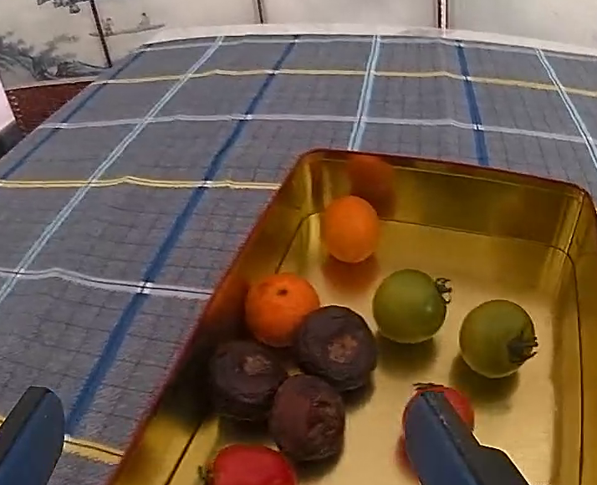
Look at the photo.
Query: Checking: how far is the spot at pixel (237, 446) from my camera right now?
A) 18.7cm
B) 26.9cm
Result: A
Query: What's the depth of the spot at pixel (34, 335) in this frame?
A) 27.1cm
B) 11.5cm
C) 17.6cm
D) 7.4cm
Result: A
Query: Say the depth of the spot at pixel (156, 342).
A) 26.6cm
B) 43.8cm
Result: A
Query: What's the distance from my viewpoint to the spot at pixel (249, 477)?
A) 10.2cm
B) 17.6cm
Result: B
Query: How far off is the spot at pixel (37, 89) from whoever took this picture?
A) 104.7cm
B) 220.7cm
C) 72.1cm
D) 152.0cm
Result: D
